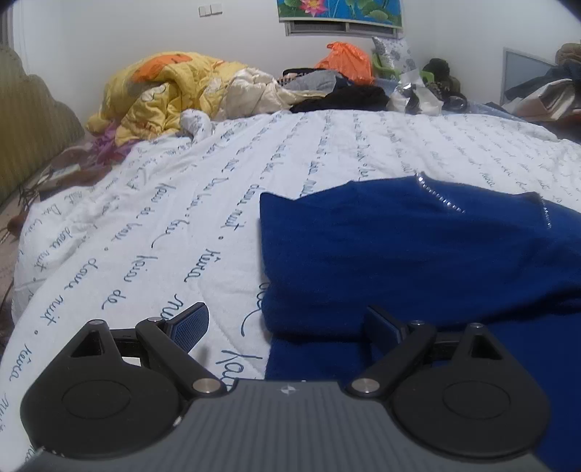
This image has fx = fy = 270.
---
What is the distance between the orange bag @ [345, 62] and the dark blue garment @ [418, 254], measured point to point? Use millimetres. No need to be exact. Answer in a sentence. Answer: Going straight from the orange bag @ [345, 62] to the dark blue garment @ [418, 254] covers 1467mm.
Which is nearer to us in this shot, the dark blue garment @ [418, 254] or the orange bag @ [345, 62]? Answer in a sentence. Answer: Between the dark blue garment @ [418, 254] and the orange bag @ [345, 62], the one more in the foreground is the dark blue garment.
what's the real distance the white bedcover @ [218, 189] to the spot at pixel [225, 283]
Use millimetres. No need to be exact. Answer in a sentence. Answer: Measured in 3D, the distance from the white bedcover @ [218, 189] to the spot at pixel [225, 283] is 169mm.
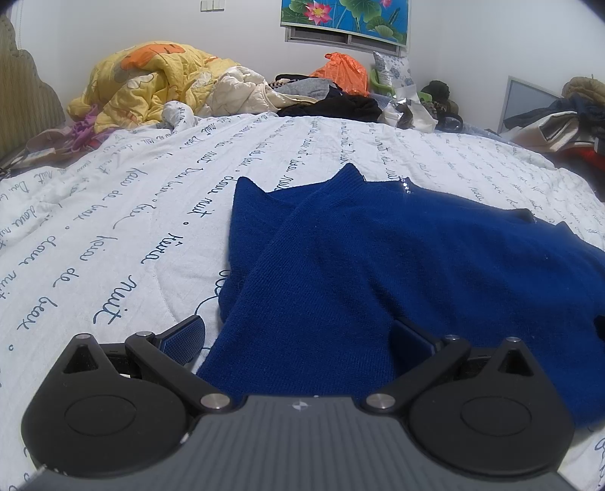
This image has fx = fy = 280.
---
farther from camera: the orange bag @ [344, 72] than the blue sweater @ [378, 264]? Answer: Yes
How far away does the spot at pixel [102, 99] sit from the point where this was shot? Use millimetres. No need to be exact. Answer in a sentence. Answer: Measured from the camera, the spot at pixel [102, 99] is 601mm away.
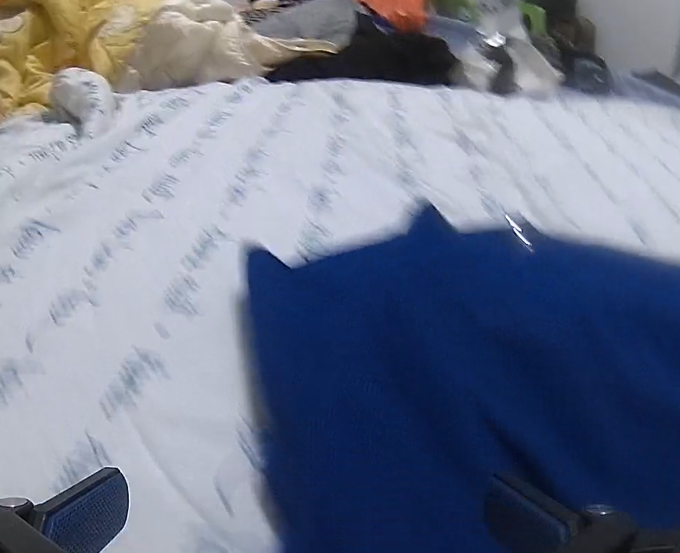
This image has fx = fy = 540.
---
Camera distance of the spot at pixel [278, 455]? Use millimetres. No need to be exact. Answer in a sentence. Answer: By my estimate, the spot at pixel [278, 455] is 191mm from the camera.
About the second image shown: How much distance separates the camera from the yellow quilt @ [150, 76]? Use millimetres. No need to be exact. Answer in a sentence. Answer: Along the camera's viewing axis, the yellow quilt @ [150, 76] is 596mm out.
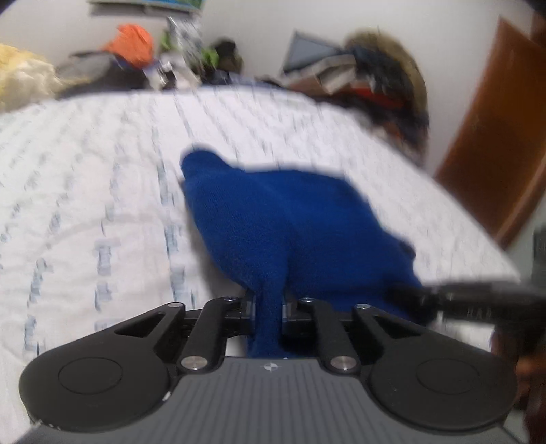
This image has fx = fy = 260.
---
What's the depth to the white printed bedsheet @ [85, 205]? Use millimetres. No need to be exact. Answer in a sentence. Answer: The z-distance from the camera to the white printed bedsheet @ [85, 205] is 223mm.
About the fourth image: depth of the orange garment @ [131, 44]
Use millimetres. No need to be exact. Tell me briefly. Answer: The orange garment @ [131, 44] lies at roughly 998mm from the camera.
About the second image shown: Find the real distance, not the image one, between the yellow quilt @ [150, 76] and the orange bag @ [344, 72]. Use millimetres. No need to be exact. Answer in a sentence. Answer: The yellow quilt @ [150, 76] and the orange bag @ [344, 72] sit about 1064mm from each other.
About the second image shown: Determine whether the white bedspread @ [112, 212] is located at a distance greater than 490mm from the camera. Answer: No
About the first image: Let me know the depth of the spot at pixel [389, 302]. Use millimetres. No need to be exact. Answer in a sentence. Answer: The estimated depth of the spot at pixel [389, 302] from the camera is 159mm.
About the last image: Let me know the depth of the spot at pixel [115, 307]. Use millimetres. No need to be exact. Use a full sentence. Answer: The distance from the camera to the spot at pixel [115, 307] comes out to 159mm.
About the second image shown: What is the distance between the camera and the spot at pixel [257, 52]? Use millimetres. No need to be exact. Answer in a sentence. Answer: In camera coordinates, the spot at pixel [257, 52] has a depth of 1691mm.
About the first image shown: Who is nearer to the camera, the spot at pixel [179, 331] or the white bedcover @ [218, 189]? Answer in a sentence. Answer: Of the spot at pixel [179, 331] and the white bedcover @ [218, 189], nearest the camera position is the spot at pixel [179, 331].
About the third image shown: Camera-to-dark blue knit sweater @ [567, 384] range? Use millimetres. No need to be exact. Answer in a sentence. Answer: The distance between the lens and the dark blue knit sweater @ [567, 384] is 216mm.
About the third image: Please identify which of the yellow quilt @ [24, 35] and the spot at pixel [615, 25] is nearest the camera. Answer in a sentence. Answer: Depth-wise, of the yellow quilt @ [24, 35] and the spot at pixel [615, 25], the nearer is the yellow quilt @ [24, 35].
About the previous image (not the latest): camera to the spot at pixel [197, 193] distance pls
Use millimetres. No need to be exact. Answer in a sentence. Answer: Seen from the camera, the spot at pixel [197, 193] lies at a depth of 405mm.
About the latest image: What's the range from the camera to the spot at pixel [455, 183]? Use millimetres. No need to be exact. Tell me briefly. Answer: The depth of the spot at pixel [455, 183] is 1738mm.
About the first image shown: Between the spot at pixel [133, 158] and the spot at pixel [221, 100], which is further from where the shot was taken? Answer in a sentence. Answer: Between the spot at pixel [221, 100] and the spot at pixel [133, 158], the object deeper in the scene is the spot at pixel [221, 100].
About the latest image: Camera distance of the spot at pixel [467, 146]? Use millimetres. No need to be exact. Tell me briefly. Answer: The depth of the spot at pixel [467, 146] is 1552mm.
